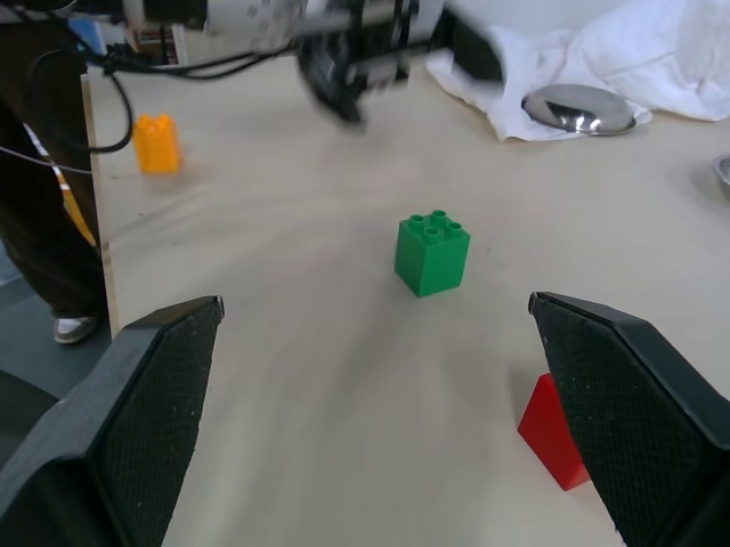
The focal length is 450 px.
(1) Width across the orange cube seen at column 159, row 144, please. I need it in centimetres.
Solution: around 3.7 cm
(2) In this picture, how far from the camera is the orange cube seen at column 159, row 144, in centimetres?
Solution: around 38.5 cm
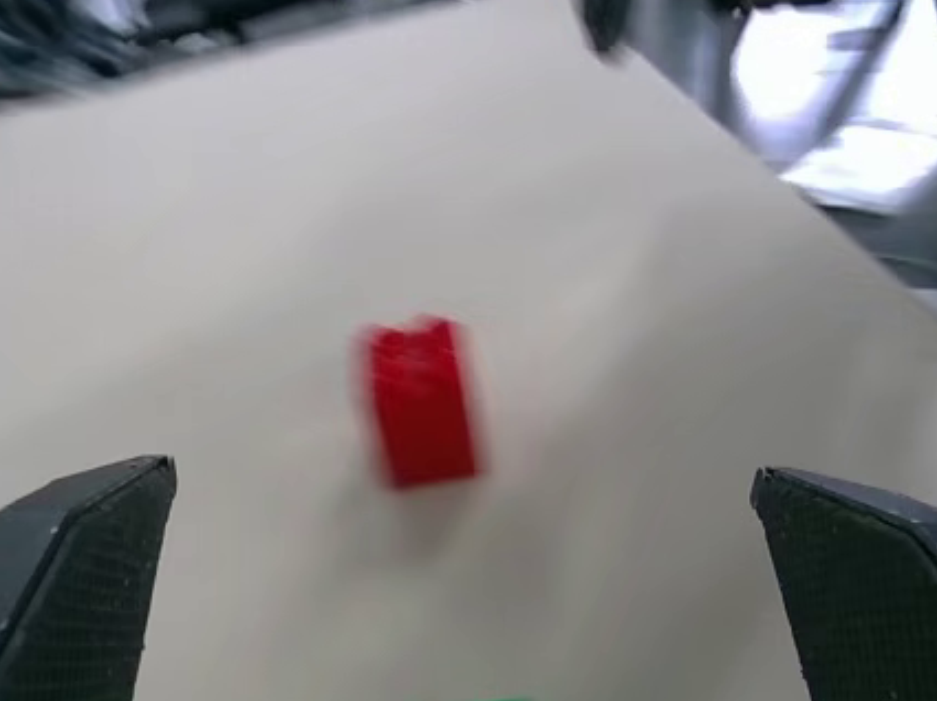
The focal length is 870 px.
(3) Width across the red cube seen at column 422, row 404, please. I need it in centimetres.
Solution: around 2.9 cm
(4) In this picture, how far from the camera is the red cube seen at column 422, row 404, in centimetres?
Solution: around 25.7 cm
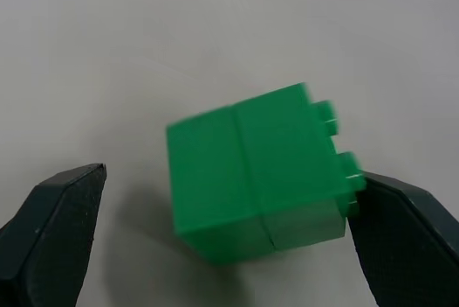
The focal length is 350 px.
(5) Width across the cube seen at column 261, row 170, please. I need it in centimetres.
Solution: around 4.4 cm
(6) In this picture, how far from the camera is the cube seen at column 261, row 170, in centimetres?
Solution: around 8.1 cm
